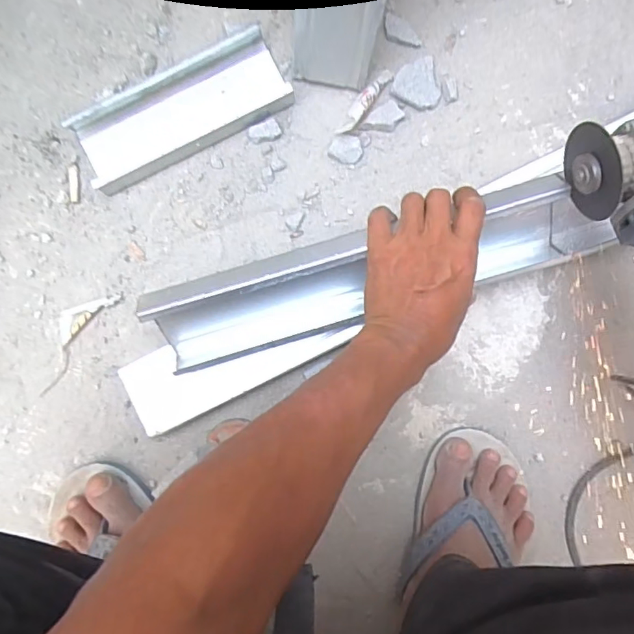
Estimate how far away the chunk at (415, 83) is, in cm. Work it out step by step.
Edge pixels: (421, 56), (421, 110)
Actual size: about 5.5 cm
Size in pixels = 110 - 56 = 54 px
Focal length: about 510 px
Depth = focal length * actual size / size in pixels = 510 * 5.5 / 54 = 51.9 cm
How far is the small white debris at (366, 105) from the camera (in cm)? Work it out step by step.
Edge pixels: (388, 70), (339, 135)
Actual size: about 8.2 cm
Size in pixels = sqrt((388 - 339)^2 + (135 - 70)^2) = 81 px
Depth = focal length * actual size / size in pixels = 510 * 8.2 / 81 = 51.6 cm
